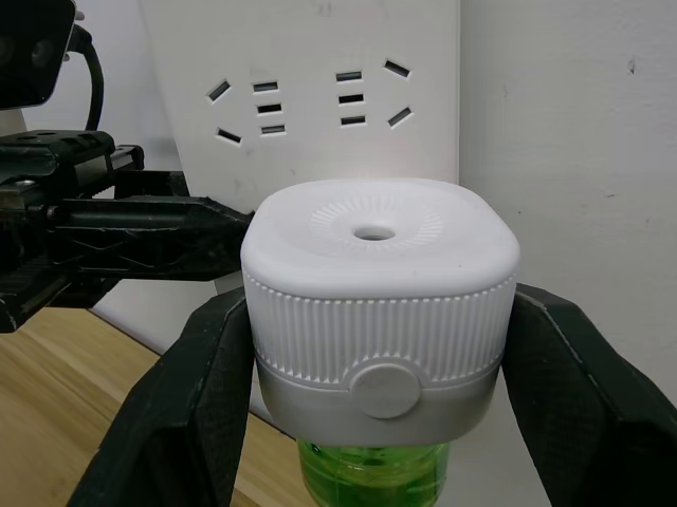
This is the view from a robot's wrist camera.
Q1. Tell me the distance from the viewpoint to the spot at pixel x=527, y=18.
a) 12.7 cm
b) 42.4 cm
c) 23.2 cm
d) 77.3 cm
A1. a

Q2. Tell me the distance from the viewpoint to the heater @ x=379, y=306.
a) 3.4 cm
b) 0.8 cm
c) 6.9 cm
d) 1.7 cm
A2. c

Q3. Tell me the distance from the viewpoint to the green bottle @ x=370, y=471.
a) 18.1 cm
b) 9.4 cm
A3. b

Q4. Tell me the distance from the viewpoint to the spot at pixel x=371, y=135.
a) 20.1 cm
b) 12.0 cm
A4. b

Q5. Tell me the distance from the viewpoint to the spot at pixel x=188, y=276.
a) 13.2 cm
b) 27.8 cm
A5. a

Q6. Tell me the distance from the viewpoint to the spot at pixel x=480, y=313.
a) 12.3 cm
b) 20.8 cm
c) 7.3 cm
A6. c

